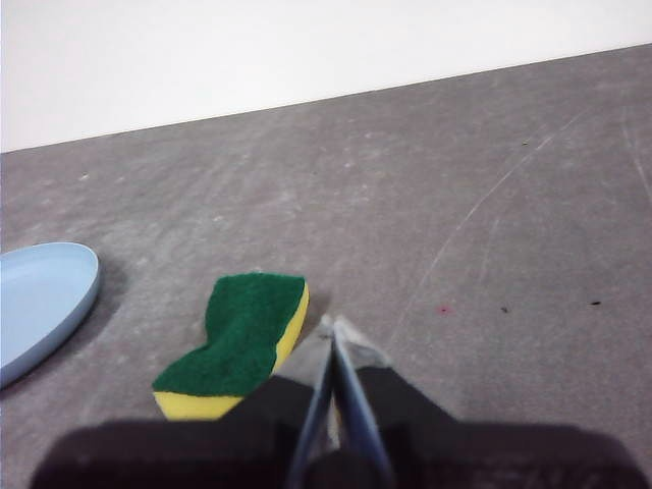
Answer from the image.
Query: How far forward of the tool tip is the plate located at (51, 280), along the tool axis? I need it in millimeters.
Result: 269mm
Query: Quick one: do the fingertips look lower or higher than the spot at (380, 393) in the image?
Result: higher
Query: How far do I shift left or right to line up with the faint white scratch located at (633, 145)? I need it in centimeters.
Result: right by 28.1cm
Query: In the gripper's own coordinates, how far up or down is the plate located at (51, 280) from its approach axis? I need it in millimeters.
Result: down by 114mm
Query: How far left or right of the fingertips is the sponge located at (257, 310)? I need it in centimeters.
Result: left by 4.8cm
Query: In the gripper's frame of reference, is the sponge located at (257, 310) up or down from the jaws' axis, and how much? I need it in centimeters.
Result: down by 7.3cm
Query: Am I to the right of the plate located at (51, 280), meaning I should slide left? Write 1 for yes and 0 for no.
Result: 1
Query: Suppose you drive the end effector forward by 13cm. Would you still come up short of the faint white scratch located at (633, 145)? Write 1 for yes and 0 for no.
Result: 1
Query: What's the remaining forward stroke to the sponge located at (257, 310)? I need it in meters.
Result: 0.141m
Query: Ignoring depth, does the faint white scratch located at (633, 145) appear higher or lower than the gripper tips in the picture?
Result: higher
